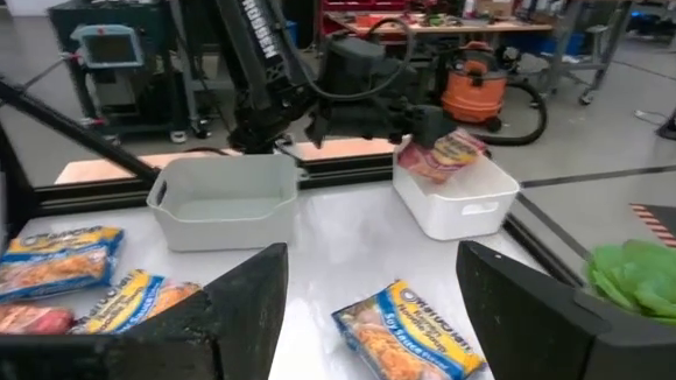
[request] What's the distance to point (628, 216) from the camera position?
[reply] It's 208.6 centimetres away.
[request] closer to camera: point (451, 308) or point (626, 205)?
[reply] Closer: point (451, 308)
[request] As seen in the photo, which lies farther from the camera: point (408, 308) or point (363, 21)?
[reply] Point (363, 21), by depth.
